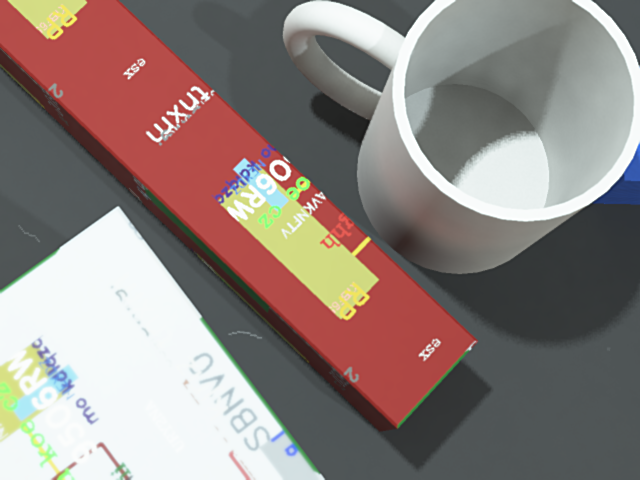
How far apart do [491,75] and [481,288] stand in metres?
0.073

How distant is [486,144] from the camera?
1.342 feet

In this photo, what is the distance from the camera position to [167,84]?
36.3cm

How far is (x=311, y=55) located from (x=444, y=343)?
100mm

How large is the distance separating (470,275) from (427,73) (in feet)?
0.233

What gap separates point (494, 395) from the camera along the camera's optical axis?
397 millimetres

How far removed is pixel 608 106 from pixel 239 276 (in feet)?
0.396

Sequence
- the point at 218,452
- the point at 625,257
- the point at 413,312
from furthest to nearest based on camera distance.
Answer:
the point at 625,257, the point at 413,312, the point at 218,452

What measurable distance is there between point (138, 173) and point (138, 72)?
0.032m

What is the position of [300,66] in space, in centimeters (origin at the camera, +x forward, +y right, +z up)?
(37.6, -0.6, 5.6)

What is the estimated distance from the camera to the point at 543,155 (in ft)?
1.344

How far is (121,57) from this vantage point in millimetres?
363

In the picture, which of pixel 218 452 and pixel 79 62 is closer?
pixel 218 452

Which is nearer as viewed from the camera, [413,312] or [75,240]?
[75,240]

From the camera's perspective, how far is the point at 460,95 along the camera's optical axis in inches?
16.20

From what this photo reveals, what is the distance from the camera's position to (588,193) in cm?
31.6

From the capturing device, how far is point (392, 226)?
381 millimetres

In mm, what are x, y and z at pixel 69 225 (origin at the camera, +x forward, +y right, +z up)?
(397, -85, 5)

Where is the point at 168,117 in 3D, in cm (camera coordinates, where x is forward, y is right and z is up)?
(36.1, -4.7, 3.8)

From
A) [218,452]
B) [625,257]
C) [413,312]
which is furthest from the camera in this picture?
[625,257]

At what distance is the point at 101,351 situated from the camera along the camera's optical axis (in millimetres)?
235

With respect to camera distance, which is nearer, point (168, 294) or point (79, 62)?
point (168, 294)

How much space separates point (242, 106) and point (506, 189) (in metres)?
0.096
